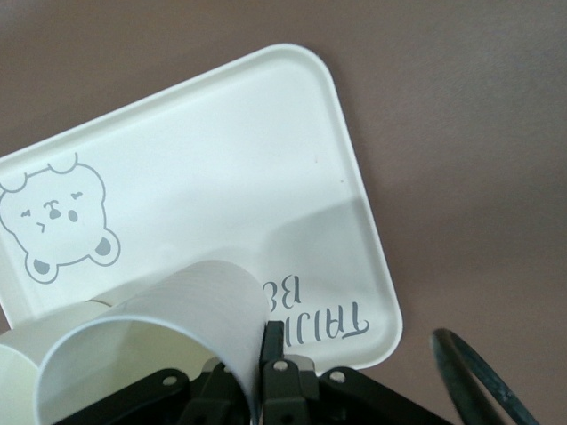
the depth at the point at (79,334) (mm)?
123 mm

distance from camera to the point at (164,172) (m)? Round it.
0.25 m

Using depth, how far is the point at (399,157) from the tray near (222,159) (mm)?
119 mm

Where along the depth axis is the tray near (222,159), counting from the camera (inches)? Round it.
10 in

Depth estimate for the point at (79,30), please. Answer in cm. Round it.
25 cm

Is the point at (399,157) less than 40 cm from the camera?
yes

